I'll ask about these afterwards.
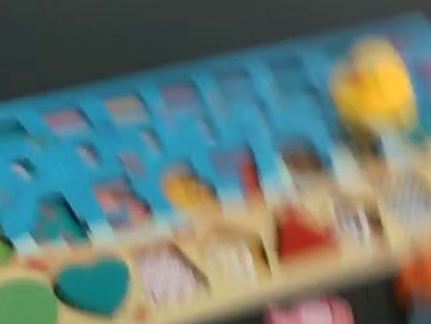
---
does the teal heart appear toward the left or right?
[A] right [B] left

B

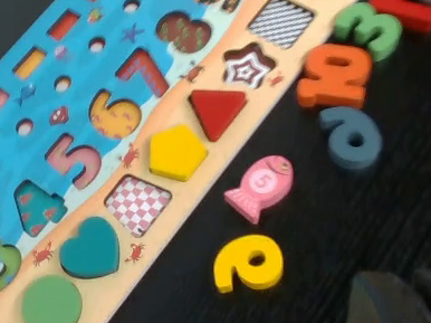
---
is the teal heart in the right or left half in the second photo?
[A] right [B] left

B

